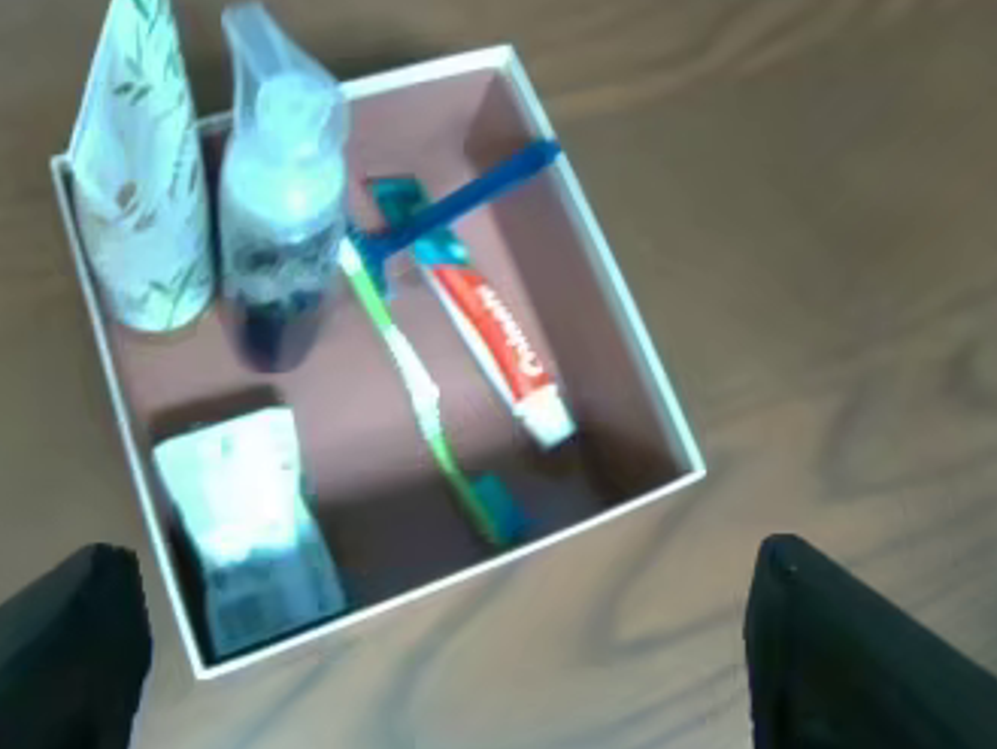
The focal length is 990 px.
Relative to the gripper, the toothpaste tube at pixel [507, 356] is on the right.
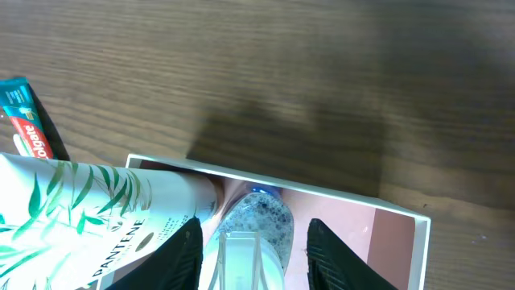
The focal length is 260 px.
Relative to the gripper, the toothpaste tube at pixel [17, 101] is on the left.
